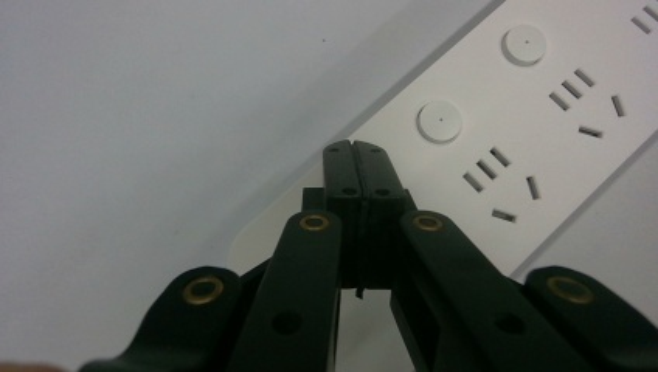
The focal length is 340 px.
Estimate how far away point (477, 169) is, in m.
0.11
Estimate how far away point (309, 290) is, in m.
0.06
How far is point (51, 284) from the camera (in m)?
0.14
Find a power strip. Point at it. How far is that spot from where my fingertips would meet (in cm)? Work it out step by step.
Where the fingertips would meet: at (359, 192), depth ≈ 11.2 cm
Power strip: at (517, 123), depth ≈ 11.3 cm
Ahead = object depth − fingertip depth = 11.3 − 11.2 = 0.1 cm
Right of the fingertips ≈ 5.3 cm
Down from the fingertips ≈ -2.3 cm
Distance = √(ahead² + right² + down²) = √(0.1² + 5.3² + (-2.3)²) = 5.8 cm
